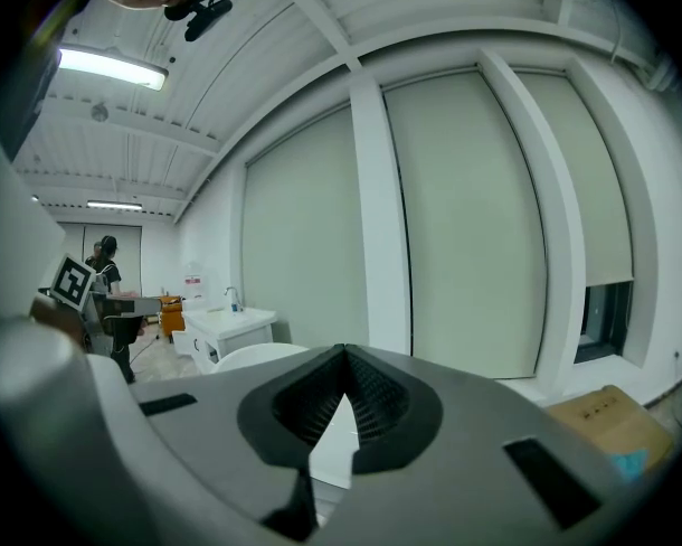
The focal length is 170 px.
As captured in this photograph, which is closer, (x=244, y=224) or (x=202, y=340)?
(x=202, y=340)

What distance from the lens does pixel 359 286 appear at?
115.6 cm

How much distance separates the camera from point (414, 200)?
0.963 m

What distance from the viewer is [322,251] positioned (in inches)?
50.89

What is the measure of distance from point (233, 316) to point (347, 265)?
1.142 metres

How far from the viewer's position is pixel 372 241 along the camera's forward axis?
3.128ft

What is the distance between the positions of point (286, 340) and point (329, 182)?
1.443 m

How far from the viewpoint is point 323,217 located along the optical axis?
1.274 m

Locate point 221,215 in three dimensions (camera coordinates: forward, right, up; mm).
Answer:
(1803, -1488, 698)

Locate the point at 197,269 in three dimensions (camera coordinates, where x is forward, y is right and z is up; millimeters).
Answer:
(1952, -1981, 30)

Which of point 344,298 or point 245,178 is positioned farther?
point 245,178

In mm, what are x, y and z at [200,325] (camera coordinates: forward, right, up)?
(1143, -1143, -436)

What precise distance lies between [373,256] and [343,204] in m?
0.500

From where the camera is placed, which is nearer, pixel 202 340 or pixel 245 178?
pixel 202 340

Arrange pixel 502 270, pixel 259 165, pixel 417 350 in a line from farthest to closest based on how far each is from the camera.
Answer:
pixel 259 165
pixel 417 350
pixel 502 270

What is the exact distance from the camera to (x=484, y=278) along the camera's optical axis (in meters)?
0.795

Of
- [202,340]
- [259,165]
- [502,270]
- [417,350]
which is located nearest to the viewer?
[502,270]

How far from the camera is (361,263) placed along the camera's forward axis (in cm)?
114.0

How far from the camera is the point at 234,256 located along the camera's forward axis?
1.767 m

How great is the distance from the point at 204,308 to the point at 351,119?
8.589ft

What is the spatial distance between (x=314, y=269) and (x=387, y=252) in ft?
2.073

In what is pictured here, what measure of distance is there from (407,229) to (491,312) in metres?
0.714

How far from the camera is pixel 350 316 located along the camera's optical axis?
1.199 m
